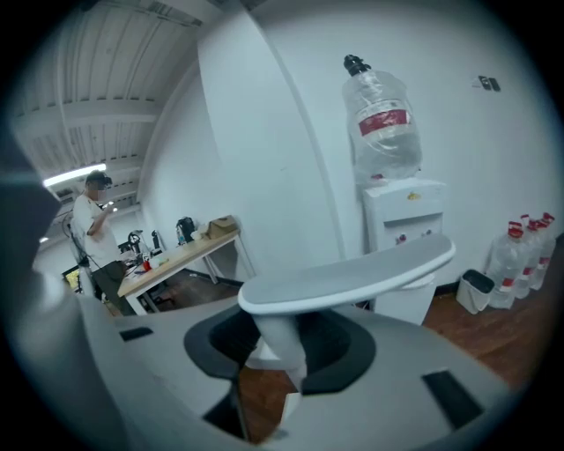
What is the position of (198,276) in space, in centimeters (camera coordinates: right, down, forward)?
(-153.1, 102.6, 216.7)

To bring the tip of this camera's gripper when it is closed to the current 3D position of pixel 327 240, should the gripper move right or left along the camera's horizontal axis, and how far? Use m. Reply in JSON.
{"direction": "right", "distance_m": 0.229}

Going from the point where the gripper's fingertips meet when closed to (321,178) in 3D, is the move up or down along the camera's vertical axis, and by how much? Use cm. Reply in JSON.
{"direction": "up", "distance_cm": 23.5}

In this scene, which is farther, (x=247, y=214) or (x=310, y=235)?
(x=247, y=214)

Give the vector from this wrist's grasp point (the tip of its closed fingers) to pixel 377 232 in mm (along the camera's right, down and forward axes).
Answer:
(374, -10, 330)

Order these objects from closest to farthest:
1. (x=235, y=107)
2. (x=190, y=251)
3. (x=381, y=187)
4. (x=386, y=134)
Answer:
(x=386, y=134) < (x=381, y=187) < (x=235, y=107) < (x=190, y=251)

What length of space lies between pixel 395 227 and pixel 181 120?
2.183 metres

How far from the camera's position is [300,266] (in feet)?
2.376

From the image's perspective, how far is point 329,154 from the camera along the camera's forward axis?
675mm

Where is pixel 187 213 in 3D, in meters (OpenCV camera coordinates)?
(-1.300, -0.111, 1.638)

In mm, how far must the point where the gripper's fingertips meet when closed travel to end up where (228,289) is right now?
1801

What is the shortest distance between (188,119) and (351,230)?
6.370 feet

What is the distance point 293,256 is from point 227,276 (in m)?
1.311

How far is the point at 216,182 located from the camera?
3.811 feet

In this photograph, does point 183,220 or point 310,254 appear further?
point 183,220

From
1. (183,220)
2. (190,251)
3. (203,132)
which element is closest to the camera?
(190,251)

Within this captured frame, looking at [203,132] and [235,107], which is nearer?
[235,107]

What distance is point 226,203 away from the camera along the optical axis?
118.0 centimetres

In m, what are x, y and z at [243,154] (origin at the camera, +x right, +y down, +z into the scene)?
(-0.198, -0.362, 0.661)

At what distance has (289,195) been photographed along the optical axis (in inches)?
24.46

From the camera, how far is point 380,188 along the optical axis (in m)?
0.445

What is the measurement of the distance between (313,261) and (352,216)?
0.346m

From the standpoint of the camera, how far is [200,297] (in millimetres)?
1516

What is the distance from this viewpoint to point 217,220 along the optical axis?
40.86 inches

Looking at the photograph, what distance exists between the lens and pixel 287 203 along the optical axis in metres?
0.638

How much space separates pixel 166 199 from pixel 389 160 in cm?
291.3

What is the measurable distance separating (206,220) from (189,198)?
1.325 feet
